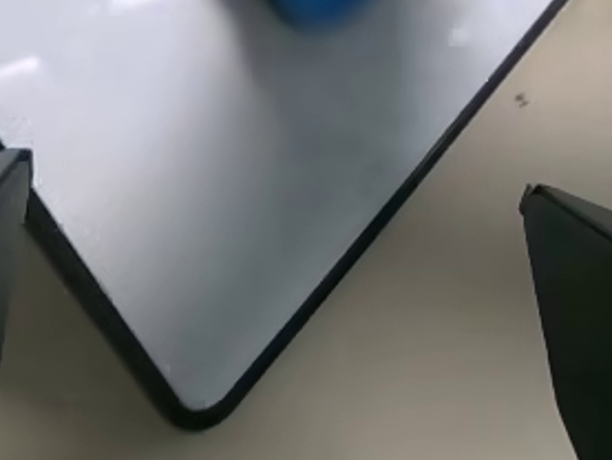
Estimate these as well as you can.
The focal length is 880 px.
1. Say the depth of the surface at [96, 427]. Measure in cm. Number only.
19.3
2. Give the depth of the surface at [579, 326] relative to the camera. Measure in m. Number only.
0.113
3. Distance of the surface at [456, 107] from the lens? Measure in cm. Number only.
24.8
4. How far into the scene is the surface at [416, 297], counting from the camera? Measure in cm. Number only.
22.9
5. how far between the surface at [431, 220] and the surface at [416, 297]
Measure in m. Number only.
0.023
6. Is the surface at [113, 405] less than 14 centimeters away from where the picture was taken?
no
